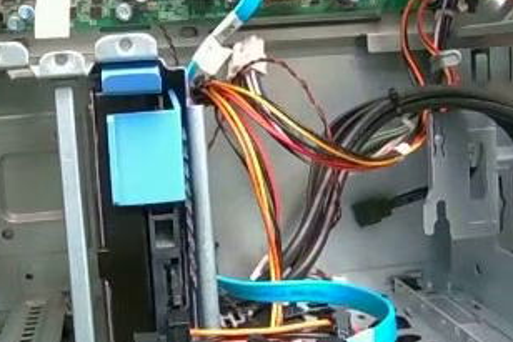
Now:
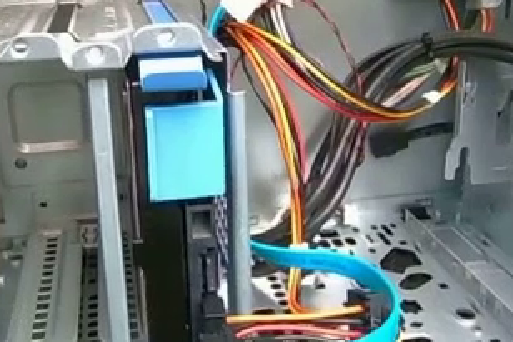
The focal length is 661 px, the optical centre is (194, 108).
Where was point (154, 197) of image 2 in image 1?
[116, 202]
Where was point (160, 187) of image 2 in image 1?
[122, 191]
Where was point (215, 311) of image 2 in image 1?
[178, 319]
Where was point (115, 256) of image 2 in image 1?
[81, 266]
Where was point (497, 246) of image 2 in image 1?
[488, 308]
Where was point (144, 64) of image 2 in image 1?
[106, 72]
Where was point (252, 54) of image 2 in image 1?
[224, 106]
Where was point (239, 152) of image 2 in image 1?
[199, 164]
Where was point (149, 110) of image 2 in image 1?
[110, 116]
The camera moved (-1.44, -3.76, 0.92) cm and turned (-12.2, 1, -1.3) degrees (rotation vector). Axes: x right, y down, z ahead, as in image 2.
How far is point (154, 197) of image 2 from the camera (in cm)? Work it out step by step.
In image 1: (116, 202)
Lens distortion: small
With the camera's turn undone = (116, 202) rotated by (12.2, -1, 1.3) degrees = (104, 59)
Disparity in y = 59 - 197 = -138 px
Pixels from centre = 59 - 108 = -49 px
Depth = (focal length * move down - pixels from centre * move ahead) / disparity = (661 * (-3.76) - (-49) * 0.92) / (-138) = (-2485.36 - (-45.08)) / (-138) = -2440.28 / (-138) = 17.7 cm
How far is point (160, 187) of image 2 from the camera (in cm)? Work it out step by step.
In image 1: (122, 191)
Lens distortion: small
With the camera's turn undone = (122, 191) rotated by (12.2, -1, 1.3) degrees = (110, 48)
Disparity in y = 48 - 187 = -139 px
Pixels from centre = 48 - 108 = -60 px
Depth = (focal length * move down - pixels from centre * move ahead) / disparity = (661 * (-3.76) - (-60) * 0.92) / (-139) = (-2485.36 - (-55.2)) / (-139) = -2430.16 / (-139) = 17.5 cm
